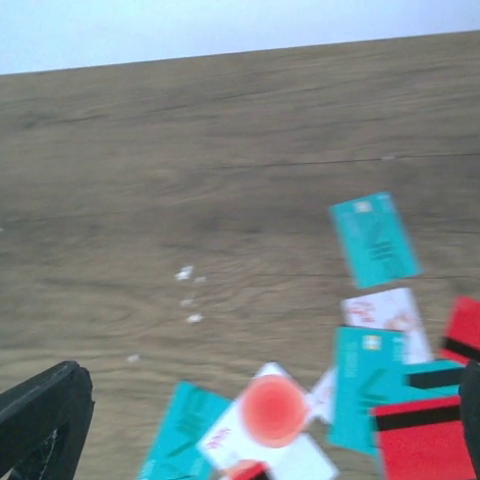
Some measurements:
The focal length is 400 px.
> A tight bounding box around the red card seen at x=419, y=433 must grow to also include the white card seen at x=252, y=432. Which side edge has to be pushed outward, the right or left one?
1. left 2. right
1
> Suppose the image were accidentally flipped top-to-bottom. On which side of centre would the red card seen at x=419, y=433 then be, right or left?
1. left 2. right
2
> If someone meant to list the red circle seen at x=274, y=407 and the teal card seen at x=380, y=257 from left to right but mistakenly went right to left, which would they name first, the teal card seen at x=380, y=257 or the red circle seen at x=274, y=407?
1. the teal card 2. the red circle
1
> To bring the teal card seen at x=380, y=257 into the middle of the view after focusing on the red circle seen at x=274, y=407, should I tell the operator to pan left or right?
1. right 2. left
1
